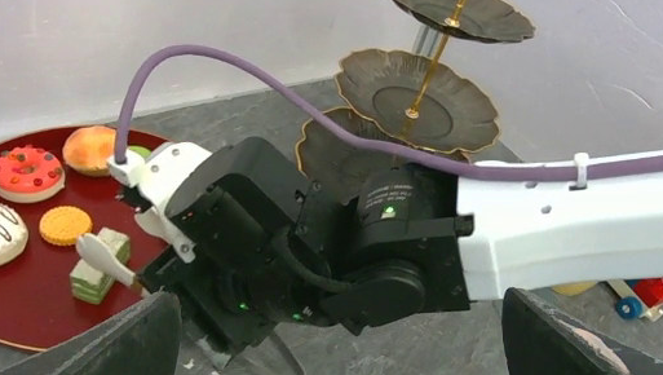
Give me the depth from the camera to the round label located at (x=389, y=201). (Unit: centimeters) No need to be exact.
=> 30 cm.
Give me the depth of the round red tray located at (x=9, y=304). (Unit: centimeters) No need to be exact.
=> 50 cm.
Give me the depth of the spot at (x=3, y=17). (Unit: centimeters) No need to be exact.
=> 60 cm.
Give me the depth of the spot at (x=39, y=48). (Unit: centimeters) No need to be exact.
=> 64 cm.
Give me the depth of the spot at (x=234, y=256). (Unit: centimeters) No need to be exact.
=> 31 cm.
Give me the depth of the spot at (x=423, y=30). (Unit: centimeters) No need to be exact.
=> 101 cm.
